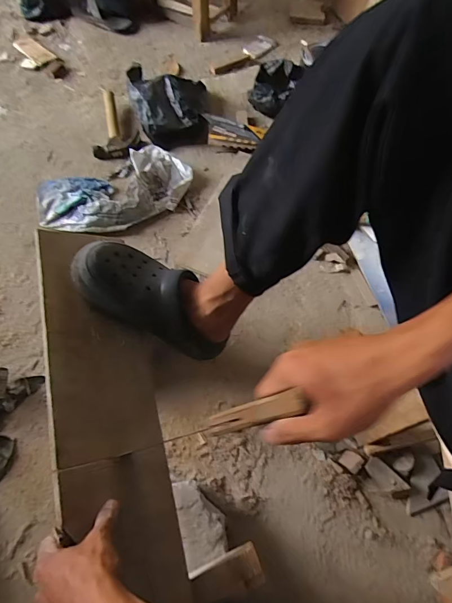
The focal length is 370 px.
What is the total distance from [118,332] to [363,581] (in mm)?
543

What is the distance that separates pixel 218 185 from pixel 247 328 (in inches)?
14.99

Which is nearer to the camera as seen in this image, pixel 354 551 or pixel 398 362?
pixel 398 362

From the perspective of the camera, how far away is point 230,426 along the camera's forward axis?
319mm

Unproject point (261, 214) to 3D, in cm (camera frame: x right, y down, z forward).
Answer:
(4.1, -10.0, 42.5)

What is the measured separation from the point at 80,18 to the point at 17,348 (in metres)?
1.145

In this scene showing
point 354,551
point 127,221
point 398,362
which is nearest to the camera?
point 398,362

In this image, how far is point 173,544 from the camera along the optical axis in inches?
19.44

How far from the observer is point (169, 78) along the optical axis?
0.921m

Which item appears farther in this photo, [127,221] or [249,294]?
[127,221]

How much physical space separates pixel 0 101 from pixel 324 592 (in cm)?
143.2

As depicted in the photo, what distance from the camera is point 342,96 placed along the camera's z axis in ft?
1.099

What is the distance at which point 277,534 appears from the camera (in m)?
0.596

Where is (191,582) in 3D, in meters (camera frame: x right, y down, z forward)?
(-0.045, 0.364, 0.477)

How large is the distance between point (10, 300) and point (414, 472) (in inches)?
33.23

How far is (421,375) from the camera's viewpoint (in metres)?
0.248

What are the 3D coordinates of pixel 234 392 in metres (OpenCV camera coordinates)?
(0.017, 0.172, 0.697)

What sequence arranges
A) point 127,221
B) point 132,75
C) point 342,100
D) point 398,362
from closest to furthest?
point 398,362 → point 342,100 → point 127,221 → point 132,75

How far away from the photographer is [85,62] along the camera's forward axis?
3.845 ft

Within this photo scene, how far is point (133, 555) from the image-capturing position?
0.466 m

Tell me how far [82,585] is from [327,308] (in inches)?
24.12

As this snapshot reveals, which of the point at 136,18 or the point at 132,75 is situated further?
the point at 136,18

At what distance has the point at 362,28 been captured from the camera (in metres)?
0.305
